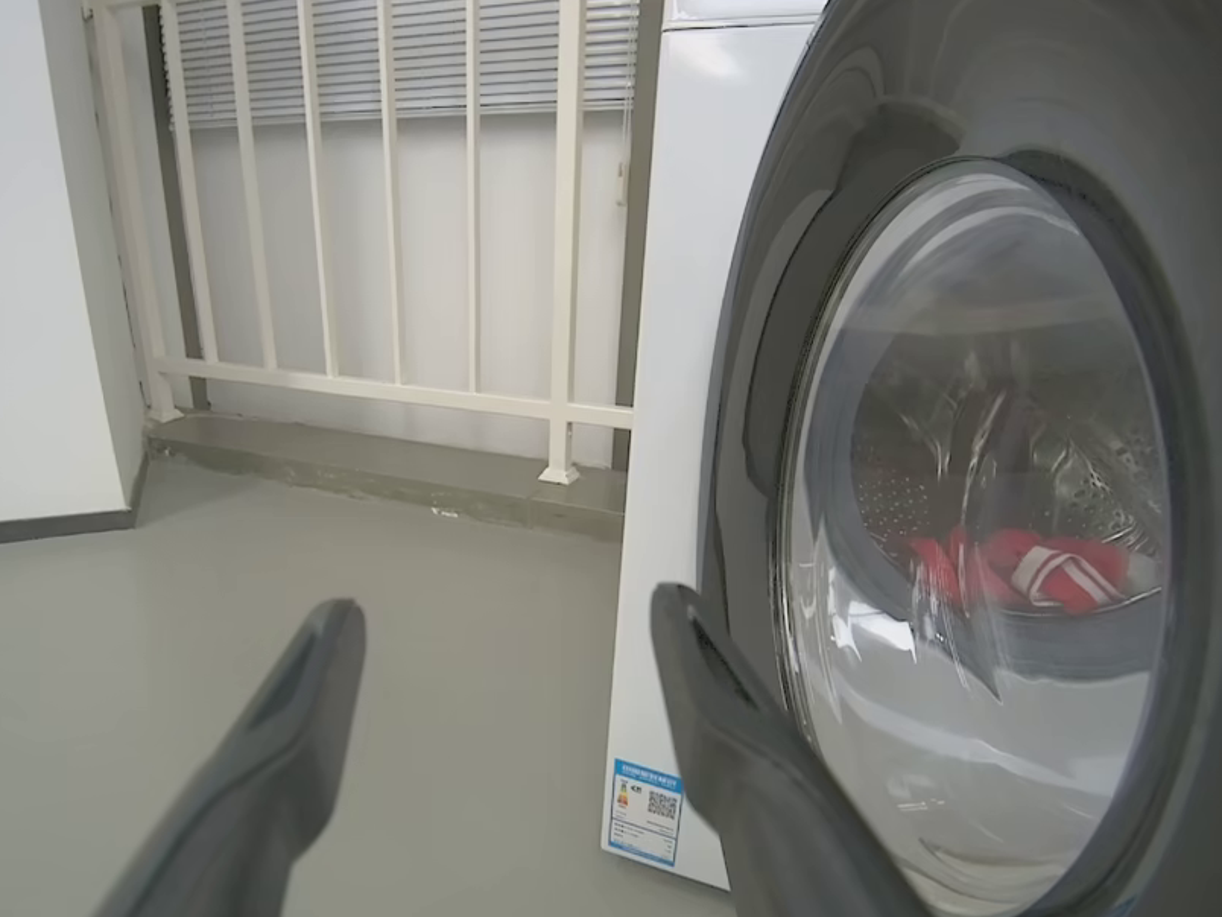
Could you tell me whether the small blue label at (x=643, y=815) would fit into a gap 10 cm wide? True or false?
True
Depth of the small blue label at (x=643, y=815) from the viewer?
Roughly 25.2 in
